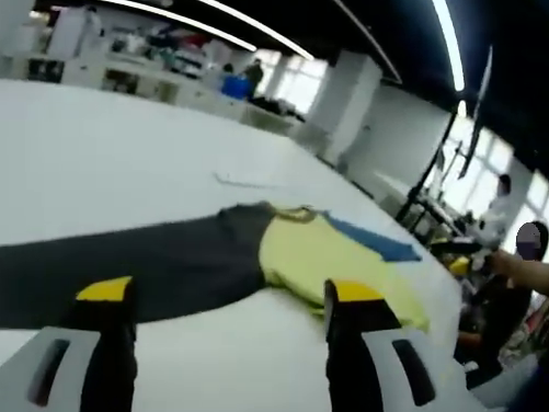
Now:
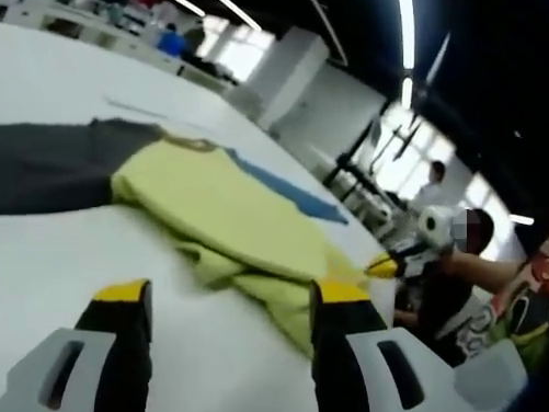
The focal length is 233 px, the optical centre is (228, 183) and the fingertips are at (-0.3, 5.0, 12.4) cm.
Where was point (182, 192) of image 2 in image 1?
[307, 267]
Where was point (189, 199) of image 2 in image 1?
[314, 274]
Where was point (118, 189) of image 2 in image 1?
[269, 277]
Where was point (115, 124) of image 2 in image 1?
[238, 210]
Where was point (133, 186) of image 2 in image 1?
[278, 273]
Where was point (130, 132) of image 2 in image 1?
[252, 216]
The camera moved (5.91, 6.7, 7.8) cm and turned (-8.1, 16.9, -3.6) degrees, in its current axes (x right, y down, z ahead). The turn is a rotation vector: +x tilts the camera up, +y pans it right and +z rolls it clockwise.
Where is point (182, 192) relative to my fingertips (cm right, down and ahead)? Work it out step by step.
Same point in image 1: (307, 267)
Lens distortion: too large to triangulate
Depth: about 24.6 cm
Right of the camera = (x - centre x) * depth / focal length = (182 - 228) * 24.6 / 233 = -4.9 cm
Down from the camera = (y - centre y) * depth / focal length = (192 - 183) * 24.6 / 233 = 1.0 cm
Offset = (right, down, depth) - fingertips = (-4.9, 1.0, 24.6) - (-0.3, 5.0, 12.4) = (-4.6, -4.0, 12.2) cm
If I closed now, would that point be between the fingertips? no
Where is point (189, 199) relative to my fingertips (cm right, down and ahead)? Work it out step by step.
Same point in image 1: (314, 274)
Lens distortion: too large to triangulate
Depth: about 23.5 cm
Right of the camera = (x - centre x) * depth / focal length = (189 - 228) * 23.5 / 233 = -3.9 cm
Down from the camera = (y - centre y) * depth / focal length = (199 - 183) * 23.5 / 233 = 1.6 cm
Offset = (right, down, depth) - fingertips = (-3.9, 1.6, 23.5) - (-0.3, 5.0, 12.4) = (-3.6, -3.4, 11.1) cm
If I closed now, would that point be between the fingertips? no
